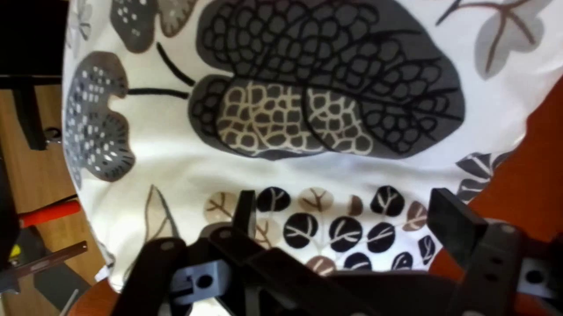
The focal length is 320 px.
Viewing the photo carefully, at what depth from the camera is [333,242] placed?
0.602ft

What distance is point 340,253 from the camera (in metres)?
0.184

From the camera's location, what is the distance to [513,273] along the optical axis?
87mm

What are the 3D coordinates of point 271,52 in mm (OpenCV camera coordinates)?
(-6, -55, 165)

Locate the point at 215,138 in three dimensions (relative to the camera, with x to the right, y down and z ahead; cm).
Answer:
(-4.0, -1.3, 18.8)

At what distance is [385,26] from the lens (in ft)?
0.482

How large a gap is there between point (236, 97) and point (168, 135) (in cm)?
5.2

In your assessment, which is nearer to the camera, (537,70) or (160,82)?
(537,70)

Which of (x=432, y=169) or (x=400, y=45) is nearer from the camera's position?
(x=400, y=45)

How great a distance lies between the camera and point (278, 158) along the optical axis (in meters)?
0.180

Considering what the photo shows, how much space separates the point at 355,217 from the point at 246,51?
108mm

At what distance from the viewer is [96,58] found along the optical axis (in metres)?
0.225

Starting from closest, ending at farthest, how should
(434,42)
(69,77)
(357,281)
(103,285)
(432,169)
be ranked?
(357,281)
(434,42)
(432,169)
(69,77)
(103,285)

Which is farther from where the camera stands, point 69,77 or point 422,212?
point 69,77

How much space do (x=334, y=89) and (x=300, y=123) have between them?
25 mm

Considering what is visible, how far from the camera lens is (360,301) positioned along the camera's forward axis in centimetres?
7.4

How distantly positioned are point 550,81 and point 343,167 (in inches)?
4.18

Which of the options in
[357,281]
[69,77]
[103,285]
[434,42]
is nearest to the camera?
[357,281]

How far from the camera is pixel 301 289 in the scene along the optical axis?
81 mm

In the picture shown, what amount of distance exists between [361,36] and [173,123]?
0.388ft

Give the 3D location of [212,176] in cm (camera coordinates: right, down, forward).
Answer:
(-4.2, 1.0, 19.1)

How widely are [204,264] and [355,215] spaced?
9.6cm

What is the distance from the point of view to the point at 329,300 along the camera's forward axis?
75 millimetres
